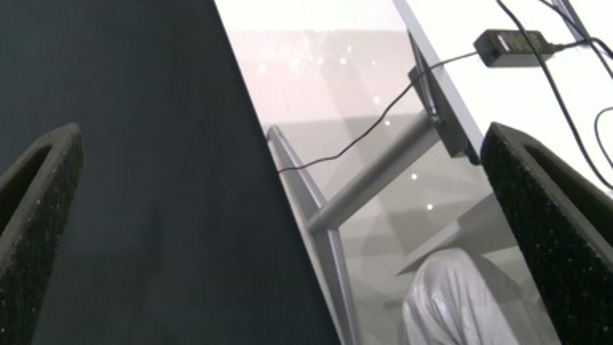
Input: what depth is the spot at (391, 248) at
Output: approximately 147.6 centimetres
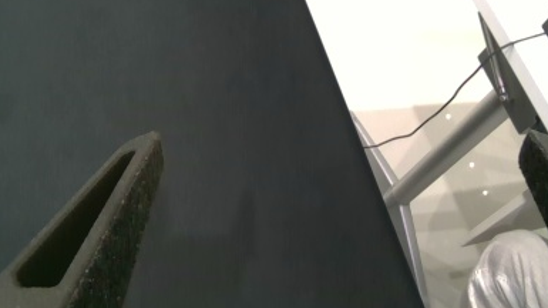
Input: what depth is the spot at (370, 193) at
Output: approximately 46.6 centimetres
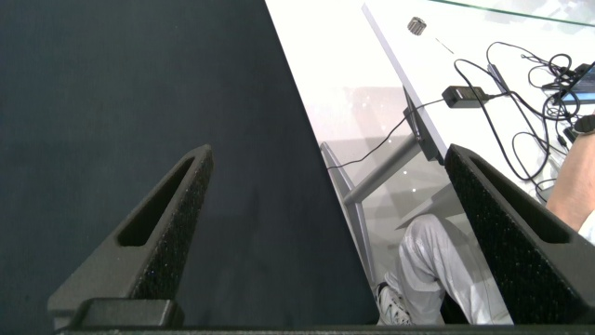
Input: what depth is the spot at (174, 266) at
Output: approximately 8.7 centimetres
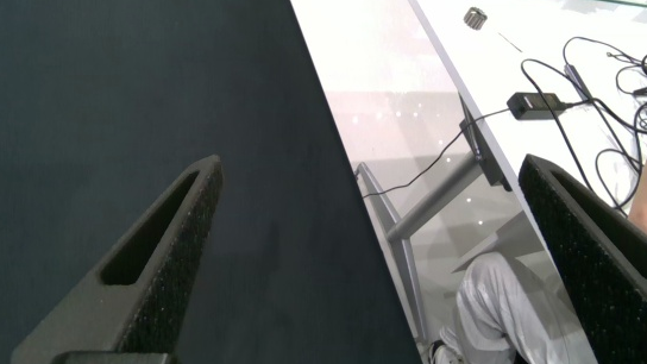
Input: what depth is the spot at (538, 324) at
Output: approximately 76.7 centimetres
